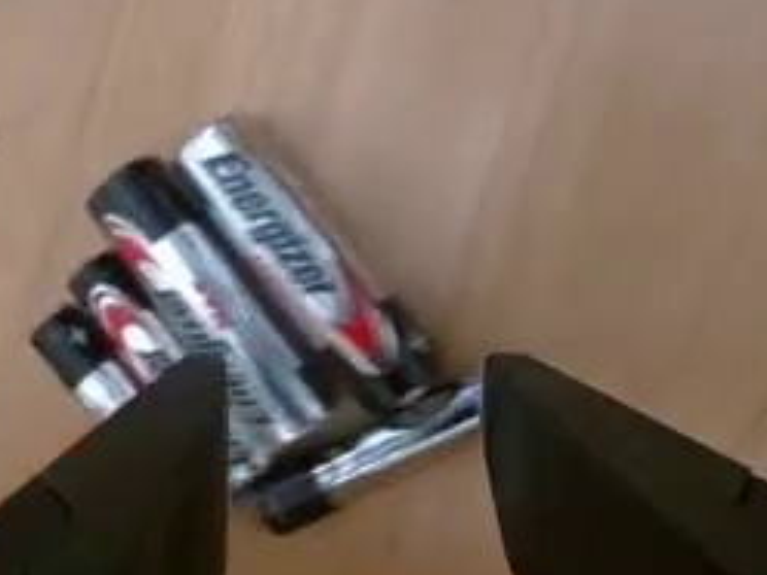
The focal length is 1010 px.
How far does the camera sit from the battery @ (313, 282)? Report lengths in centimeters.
I'd say 14.7 centimeters.
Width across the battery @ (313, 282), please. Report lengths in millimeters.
Best guess: 13 millimeters.
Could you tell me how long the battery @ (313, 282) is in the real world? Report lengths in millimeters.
I make the battery @ (313, 282) about 50 millimeters.
